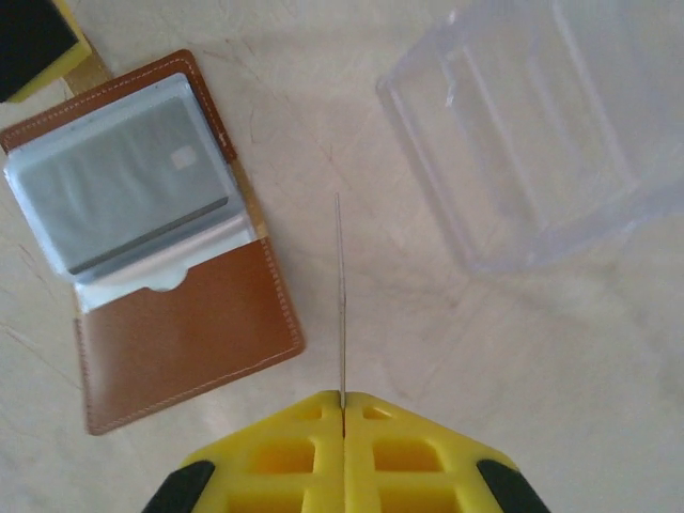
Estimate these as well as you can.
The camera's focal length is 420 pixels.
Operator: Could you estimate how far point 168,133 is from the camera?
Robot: 19.6 centimetres.
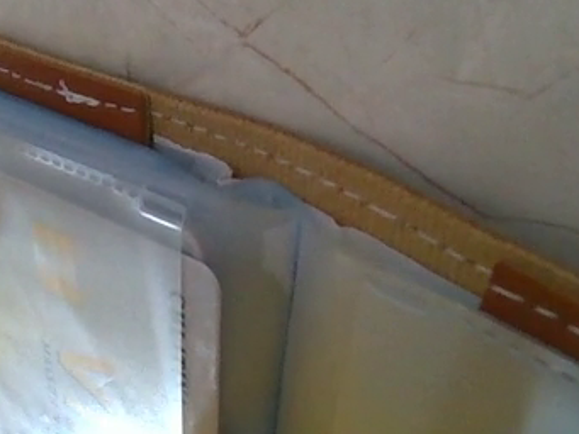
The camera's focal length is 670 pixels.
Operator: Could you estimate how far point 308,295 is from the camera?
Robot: 7.1 centimetres.
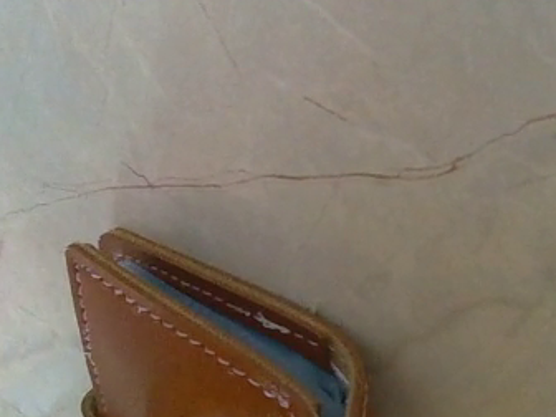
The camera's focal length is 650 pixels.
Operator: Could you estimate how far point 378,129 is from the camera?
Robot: 8.0 centimetres.
